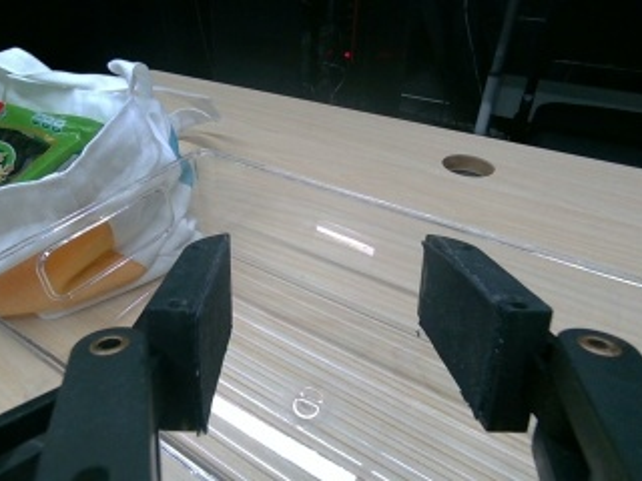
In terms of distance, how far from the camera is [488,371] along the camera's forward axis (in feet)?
0.255

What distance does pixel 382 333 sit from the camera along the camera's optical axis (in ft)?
0.845

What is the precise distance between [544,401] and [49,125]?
1.133 ft

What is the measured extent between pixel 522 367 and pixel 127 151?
0.226 metres

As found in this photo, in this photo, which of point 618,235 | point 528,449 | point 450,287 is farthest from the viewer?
point 618,235

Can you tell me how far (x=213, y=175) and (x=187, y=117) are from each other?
0.091m

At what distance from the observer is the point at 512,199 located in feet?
1.275

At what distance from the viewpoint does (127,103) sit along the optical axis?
250 millimetres

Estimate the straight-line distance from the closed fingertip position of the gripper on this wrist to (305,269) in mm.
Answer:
190

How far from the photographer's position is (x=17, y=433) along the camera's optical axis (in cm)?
5.9

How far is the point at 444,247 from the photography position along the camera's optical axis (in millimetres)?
98

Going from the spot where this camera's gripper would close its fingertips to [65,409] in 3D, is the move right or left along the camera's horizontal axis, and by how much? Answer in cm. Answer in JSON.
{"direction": "left", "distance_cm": 3.3}

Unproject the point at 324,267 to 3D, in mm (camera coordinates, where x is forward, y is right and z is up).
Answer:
(305, 2, -19)

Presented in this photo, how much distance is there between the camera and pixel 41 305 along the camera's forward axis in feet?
0.786

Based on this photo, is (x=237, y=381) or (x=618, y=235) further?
(x=618, y=235)

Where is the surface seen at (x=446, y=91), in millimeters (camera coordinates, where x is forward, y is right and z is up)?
(1921, 538, 646)

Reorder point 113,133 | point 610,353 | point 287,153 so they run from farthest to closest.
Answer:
1. point 287,153
2. point 113,133
3. point 610,353

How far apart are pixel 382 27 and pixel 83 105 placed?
1.654 m

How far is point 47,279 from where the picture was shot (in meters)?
0.226

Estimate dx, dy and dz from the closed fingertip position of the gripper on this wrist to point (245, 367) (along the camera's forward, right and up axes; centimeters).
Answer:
(12.1, -4.2, -6.2)

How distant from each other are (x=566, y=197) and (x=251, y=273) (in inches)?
11.28

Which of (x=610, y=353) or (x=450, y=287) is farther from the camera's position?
(x=450, y=287)

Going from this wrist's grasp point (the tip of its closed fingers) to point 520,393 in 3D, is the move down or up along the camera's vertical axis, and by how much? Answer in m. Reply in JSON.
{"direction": "down", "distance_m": 0.020}

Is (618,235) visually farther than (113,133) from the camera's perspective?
Yes

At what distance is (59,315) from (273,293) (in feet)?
0.429

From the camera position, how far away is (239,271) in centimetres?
29.7

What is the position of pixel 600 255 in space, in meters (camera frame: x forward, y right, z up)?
(0.328, 0.201, -0.011)
